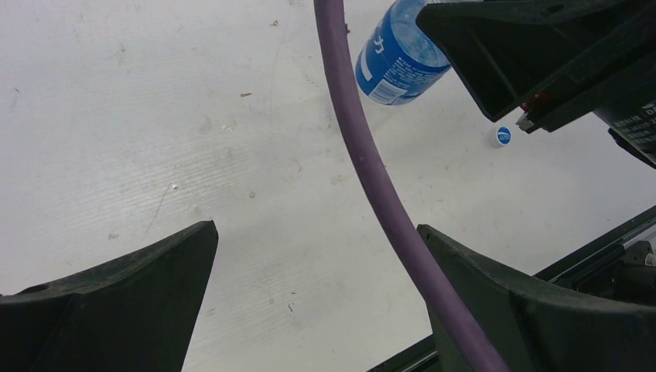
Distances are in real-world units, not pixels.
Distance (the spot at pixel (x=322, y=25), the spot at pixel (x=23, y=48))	36.3 cm
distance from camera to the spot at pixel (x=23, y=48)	30.0 cm
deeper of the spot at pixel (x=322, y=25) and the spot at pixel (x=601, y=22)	the spot at pixel (x=601, y=22)
